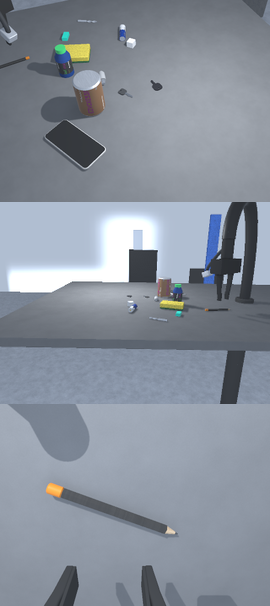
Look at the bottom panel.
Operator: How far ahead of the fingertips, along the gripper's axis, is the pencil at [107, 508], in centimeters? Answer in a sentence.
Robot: The fingertips would come level with the pencil at [107, 508] after a forward move of 4.6 cm.
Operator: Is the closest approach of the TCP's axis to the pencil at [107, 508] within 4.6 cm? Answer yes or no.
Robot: yes
